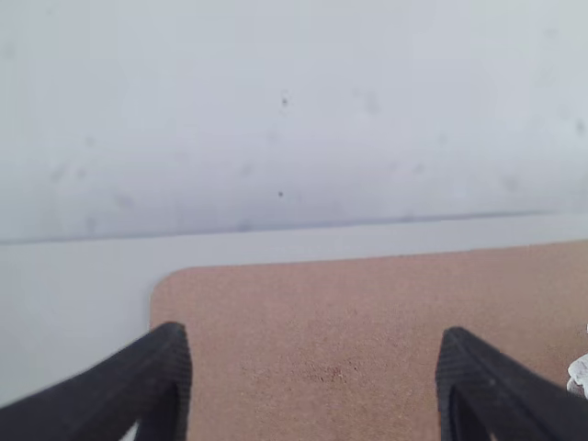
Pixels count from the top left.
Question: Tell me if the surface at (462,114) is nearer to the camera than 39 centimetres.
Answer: No

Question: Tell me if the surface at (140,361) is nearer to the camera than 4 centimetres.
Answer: No

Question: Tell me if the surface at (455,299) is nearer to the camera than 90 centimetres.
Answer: Yes

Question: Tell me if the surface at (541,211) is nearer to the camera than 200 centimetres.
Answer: Yes

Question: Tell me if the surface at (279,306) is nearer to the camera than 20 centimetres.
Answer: No

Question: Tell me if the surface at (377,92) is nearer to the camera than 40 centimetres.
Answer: No

